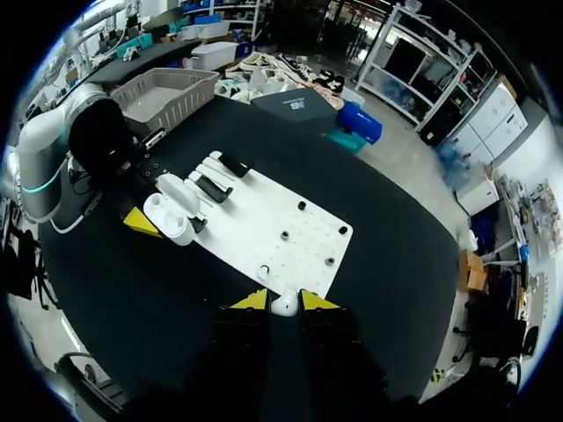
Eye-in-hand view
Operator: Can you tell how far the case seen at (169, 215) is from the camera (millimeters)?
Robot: 128 millimeters
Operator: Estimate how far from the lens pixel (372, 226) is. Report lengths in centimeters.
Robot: 33.3 centimeters
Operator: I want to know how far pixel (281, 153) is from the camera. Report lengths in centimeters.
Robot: 36.1 centimeters
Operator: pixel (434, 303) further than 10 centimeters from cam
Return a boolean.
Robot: true
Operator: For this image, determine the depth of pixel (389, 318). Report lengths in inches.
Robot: 10.5 inches
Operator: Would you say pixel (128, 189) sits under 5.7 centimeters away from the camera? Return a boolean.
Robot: false
